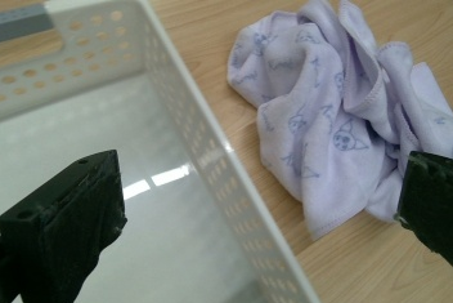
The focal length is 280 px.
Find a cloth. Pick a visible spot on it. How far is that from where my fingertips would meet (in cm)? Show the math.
Where the fingertips would meet: pixel (255, 173), depth ≈ 11.4 cm
Cloth: pixel (332, 121), depth ≈ 21.9 cm
Ahead = object depth - fingertip depth = 21.9 - 11.4 = 10.5 cm
Right of the fingertips ≈ 6.9 cm
Down from the fingertips ≈ -3.3 cm
Straight-line distance = sqrt(ahead^2 + right^2 + down^2) = sqrt(10.5^2 + 6.9^2 + (-3.3)^2) = 13.0 cm
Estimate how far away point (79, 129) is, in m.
0.24
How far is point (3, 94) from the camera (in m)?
0.21
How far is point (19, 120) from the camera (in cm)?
23.3
